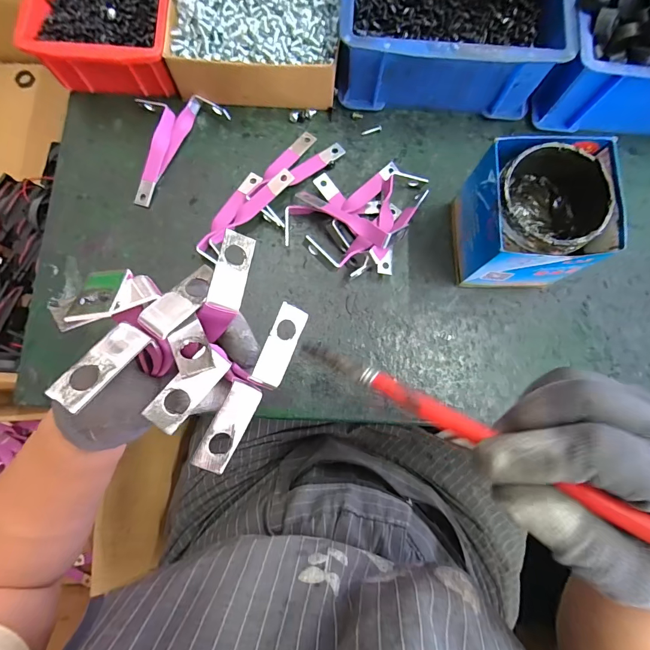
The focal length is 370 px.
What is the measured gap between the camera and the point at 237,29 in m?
0.344

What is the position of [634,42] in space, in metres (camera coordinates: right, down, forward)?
(0.262, -0.239, 0.315)

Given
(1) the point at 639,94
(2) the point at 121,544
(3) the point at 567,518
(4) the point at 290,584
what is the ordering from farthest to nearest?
(2) the point at 121,544 → (1) the point at 639,94 → (4) the point at 290,584 → (3) the point at 567,518

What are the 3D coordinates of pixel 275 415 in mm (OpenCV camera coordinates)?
(-46, 84, 345)

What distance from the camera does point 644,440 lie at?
140mm

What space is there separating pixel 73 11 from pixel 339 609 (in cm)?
56.7

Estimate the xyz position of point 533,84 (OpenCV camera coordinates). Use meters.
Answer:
(0.200, -0.231, 0.357)

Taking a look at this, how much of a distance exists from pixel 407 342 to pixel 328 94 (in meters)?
0.263

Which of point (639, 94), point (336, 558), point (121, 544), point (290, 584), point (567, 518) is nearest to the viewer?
point (567, 518)

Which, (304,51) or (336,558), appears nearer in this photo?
(336,558)

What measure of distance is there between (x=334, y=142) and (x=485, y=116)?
0.538ft

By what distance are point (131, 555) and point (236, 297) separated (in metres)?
0.477

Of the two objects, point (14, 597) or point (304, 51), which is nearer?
point (14, 597)

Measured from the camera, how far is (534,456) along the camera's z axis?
148 mm

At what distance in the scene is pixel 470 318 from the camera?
0.367 metres

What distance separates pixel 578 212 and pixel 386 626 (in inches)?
13.25

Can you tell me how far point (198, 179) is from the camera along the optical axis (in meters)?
0.381

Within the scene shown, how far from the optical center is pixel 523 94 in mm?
370

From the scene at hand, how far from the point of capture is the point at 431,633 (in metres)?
0.205

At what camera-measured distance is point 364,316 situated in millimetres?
361

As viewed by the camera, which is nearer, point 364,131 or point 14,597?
point 14,597

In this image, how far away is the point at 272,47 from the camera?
1.111 feet

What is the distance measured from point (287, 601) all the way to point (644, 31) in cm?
51.7
